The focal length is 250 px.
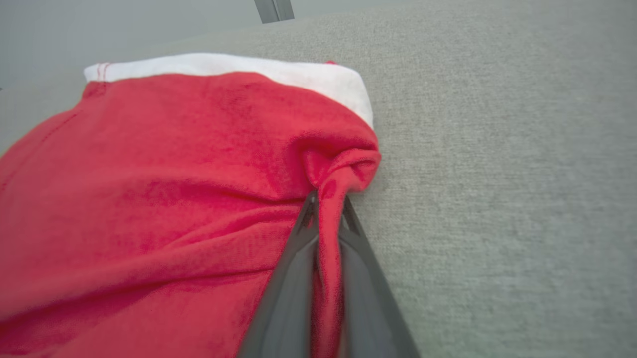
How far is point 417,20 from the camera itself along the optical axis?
201 mm

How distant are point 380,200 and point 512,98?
95 millimetres

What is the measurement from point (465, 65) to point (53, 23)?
946mm

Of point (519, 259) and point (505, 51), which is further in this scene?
point (505, 51)

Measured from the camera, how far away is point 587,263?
80 mm

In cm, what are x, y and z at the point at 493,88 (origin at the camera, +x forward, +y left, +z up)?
(13.4, -9.7, 5.0)

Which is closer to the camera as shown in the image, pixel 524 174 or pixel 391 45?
pixel 524 174

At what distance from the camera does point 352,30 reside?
20.9cm

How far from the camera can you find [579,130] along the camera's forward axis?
0.362 ft

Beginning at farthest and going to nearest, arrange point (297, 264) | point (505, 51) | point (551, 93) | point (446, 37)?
point (446, 37) > point (505, 51) > point (551, 93) > point (297, 264)

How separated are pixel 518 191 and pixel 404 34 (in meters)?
0.148

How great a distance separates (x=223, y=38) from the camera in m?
0.256

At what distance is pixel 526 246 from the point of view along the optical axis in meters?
0.086

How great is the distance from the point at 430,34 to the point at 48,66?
3.453 feet

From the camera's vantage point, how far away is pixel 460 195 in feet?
0.332

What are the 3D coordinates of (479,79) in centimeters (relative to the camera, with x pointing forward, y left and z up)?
(14.1, -9.3, 5.8)

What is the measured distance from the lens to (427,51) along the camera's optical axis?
16.6cm

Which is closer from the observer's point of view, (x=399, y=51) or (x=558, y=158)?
(x=558, y=158)

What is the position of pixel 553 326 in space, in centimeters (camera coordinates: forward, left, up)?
(7.3, -7.3, -4.6)

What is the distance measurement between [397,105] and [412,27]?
0.102 meters

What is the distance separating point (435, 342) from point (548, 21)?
235mm

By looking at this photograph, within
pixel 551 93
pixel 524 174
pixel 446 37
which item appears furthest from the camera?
pixel 446 37

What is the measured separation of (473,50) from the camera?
15.9 centimetres
